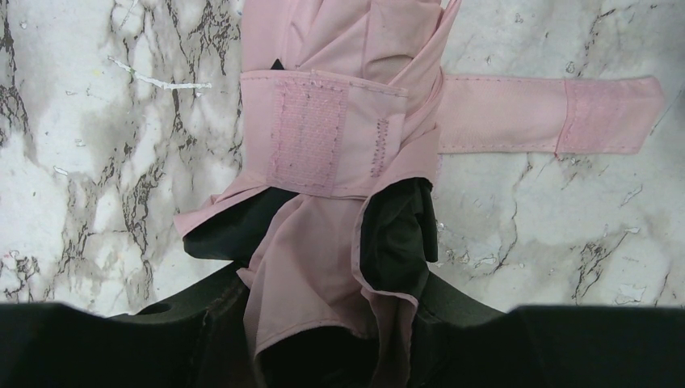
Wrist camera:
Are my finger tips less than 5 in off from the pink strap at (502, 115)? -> yes
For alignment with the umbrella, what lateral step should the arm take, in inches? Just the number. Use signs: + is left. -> -0.4
